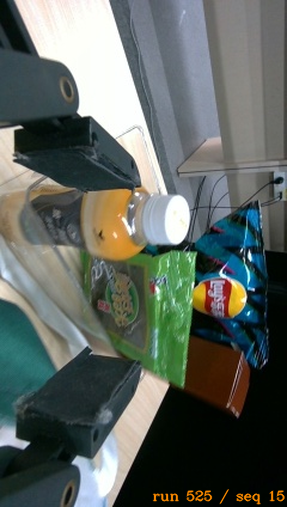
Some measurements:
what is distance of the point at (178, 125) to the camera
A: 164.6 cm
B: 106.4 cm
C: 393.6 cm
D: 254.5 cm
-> A: 164.6 cm
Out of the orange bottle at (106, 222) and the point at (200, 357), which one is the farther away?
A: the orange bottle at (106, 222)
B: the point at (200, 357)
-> B: the point at (200, 357)
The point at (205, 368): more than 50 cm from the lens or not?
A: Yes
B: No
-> B: No
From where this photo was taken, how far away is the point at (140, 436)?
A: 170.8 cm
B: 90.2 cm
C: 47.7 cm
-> C: 47.7 cm
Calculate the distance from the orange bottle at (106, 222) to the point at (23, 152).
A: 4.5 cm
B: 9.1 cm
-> B: 9.1 cm
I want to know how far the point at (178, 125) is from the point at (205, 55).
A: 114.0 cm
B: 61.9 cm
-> B: 61.9 cm
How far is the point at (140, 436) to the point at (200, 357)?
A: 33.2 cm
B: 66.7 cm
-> A: 33.2 cm
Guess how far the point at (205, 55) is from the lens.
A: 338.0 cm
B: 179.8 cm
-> B: 179.8 cm
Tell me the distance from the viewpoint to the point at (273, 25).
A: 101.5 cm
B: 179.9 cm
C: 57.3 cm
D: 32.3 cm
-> A: 101.5 cm
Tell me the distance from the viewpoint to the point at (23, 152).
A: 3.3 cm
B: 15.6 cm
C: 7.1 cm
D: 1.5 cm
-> C: 7.1 cm
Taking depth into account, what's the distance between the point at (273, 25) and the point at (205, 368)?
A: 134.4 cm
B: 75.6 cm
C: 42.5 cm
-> A: 134.4 cm
